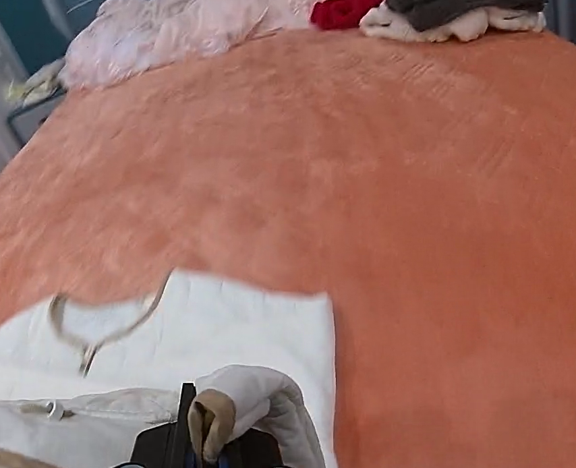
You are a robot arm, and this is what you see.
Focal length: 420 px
[INFO] point (518, 222) distance to camera (millimeters): 439
[INFO] point-to-point distance point (258, 143)–point (396, 440) (millimeters): 536
[INFO] point (175, 305) distance from viewpoint (millimeters): 420
[INFO] camera-to-point (258, 143) distance (millimeters): 702
[INFO] extra depth of point (179, 21) over point (384, 464) (millimeters): 1034
